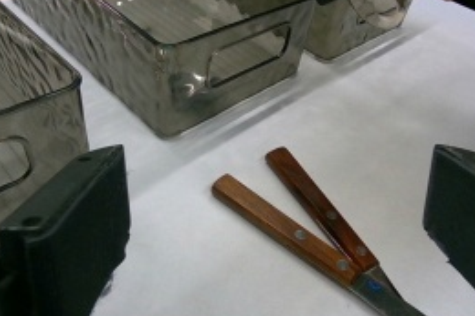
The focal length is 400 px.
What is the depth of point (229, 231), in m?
0.23
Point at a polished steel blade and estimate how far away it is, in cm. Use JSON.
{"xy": [371, 287], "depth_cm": 21.0}
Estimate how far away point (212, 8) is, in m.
0.41
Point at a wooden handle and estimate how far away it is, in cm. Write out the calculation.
Position in the image: (231, 192)
Edges: (215, 181), (354, 280)
Size in pixels = sqrt((354 - 215)^2 + (280 - 181)^2) = 171 px
Physical size: about 9.7 cm
Distance from the camera = focal length * physical size / size in pixels = 400 * 9.7 / 171 = 22.7 cm
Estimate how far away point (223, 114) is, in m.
0.31
